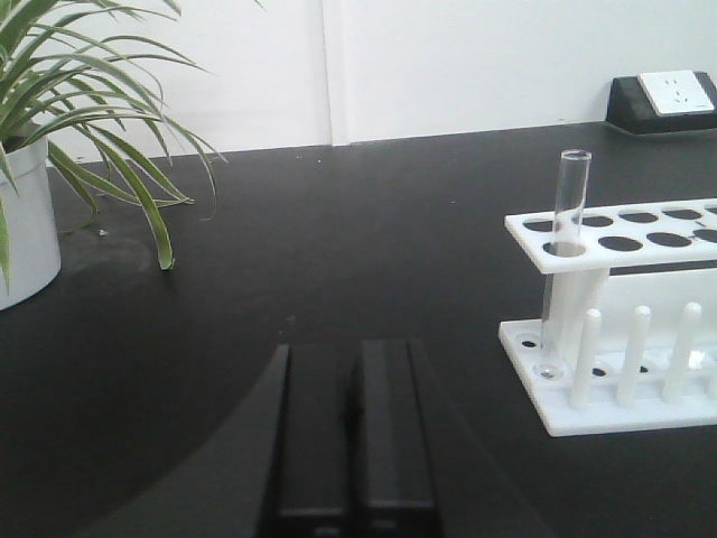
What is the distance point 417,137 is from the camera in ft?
2.890

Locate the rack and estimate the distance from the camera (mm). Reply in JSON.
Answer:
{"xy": [627, 230], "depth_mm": 342}

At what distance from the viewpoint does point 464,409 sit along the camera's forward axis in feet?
1.128

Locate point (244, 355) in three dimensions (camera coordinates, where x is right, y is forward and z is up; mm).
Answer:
(-74, 401, -80)

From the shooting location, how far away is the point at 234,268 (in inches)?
20.52

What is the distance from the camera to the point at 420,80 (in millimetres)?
848

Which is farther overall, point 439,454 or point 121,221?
point 121,221

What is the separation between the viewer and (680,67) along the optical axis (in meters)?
0.879

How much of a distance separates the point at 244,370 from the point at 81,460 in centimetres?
11.1

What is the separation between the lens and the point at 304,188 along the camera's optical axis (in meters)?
0.703

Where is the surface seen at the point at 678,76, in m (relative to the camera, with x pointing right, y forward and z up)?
(0.511, 0.860, 0.260)

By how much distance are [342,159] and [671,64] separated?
54.6 cm

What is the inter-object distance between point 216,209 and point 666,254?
47.9 cm

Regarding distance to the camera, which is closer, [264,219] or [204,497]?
[204,497]

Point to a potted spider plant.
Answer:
(67,124)

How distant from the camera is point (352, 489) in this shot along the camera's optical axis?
77mm

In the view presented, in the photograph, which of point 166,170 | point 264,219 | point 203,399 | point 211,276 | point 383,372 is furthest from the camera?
point 166,170

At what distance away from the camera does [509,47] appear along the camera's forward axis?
33.07 inches

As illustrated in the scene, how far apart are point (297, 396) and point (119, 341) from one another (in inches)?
14.62
